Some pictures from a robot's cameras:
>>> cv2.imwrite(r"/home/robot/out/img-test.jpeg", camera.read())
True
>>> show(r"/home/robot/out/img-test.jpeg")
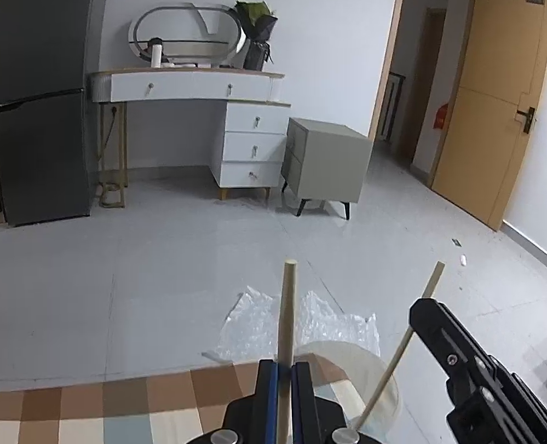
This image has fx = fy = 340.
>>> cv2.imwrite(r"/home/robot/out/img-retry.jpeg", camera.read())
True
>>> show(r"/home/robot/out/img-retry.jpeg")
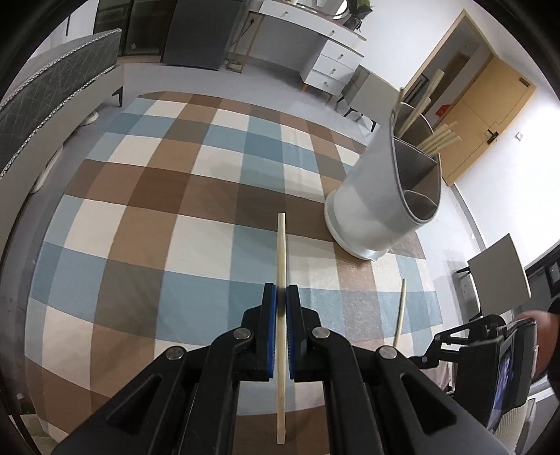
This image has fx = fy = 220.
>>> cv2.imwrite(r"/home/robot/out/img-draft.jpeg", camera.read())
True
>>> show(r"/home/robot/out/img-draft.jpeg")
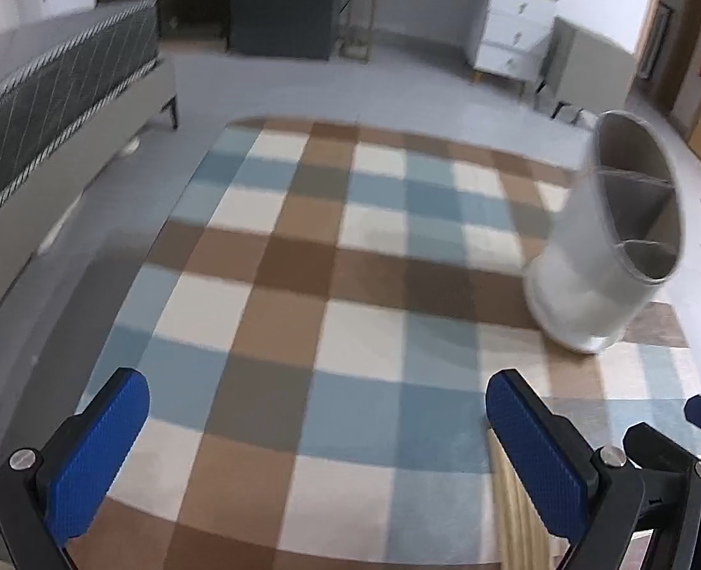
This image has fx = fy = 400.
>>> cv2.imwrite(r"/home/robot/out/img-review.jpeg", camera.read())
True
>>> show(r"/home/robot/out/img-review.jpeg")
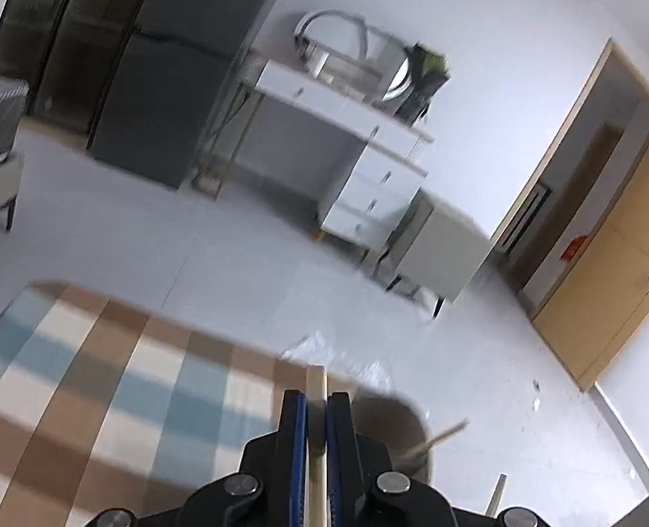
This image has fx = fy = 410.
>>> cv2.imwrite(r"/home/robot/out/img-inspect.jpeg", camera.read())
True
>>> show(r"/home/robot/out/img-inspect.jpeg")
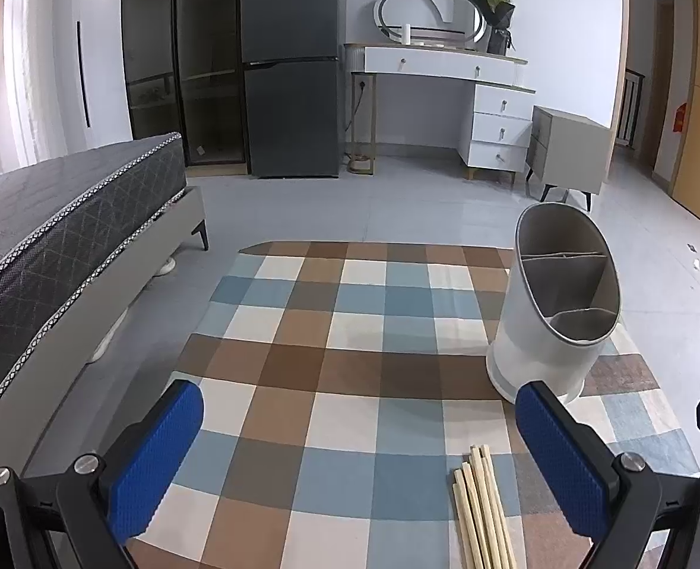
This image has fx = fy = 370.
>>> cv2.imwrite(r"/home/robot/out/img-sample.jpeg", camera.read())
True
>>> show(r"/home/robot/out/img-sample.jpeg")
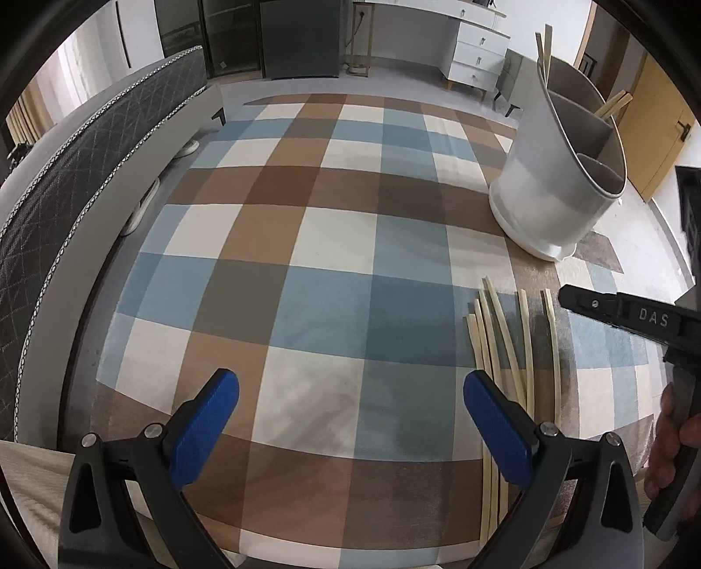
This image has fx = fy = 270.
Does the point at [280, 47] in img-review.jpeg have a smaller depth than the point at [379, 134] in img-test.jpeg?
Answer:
yes
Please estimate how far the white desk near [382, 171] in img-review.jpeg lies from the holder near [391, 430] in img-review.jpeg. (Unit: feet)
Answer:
roughly 5.5 feet
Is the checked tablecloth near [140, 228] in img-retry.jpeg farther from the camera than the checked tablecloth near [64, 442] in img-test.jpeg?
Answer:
no
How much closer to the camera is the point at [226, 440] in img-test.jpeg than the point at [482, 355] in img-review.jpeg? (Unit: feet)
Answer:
6.1 feet
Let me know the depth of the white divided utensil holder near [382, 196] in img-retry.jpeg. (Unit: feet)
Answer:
roughly 0.6 feet
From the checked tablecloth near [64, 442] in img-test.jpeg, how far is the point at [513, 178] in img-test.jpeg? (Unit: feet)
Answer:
roughly 9.3 feet
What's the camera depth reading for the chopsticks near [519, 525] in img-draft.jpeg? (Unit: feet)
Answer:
roughly 0.7 feet
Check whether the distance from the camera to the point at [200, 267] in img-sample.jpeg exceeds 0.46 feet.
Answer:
yes
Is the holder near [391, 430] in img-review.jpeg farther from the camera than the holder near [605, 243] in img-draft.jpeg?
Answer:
yes
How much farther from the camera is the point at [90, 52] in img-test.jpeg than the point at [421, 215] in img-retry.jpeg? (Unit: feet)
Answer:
3.6 feet
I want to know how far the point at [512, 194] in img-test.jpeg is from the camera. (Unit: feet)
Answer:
roughly 7.0 feet
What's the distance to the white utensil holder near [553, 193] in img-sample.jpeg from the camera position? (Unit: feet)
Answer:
roughly 0.5 feet
